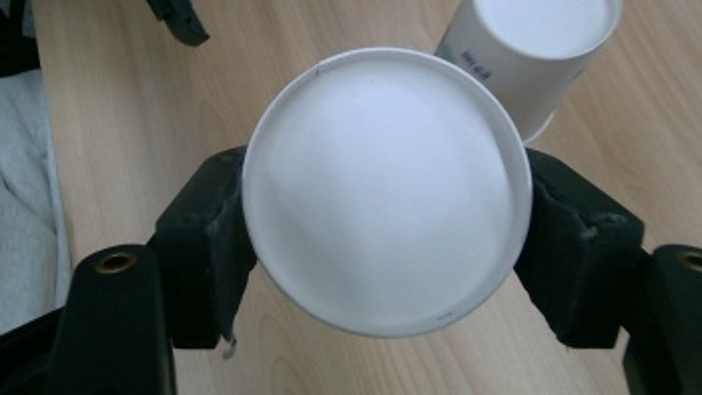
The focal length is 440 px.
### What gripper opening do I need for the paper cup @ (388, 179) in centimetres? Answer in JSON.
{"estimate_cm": 5.5}

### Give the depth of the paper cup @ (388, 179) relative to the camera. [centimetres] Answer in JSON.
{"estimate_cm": 8.5}

